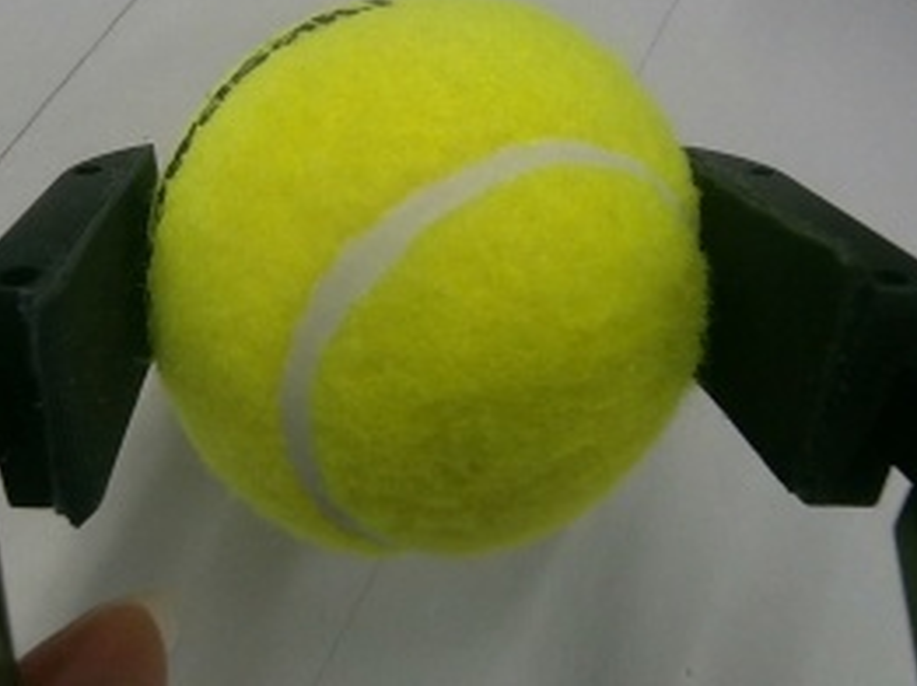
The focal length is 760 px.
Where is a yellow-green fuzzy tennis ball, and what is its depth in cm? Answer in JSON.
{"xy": [428, 264], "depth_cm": 7.2}
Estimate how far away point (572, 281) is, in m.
0.07
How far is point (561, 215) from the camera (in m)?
0.07
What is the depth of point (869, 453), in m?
0.08
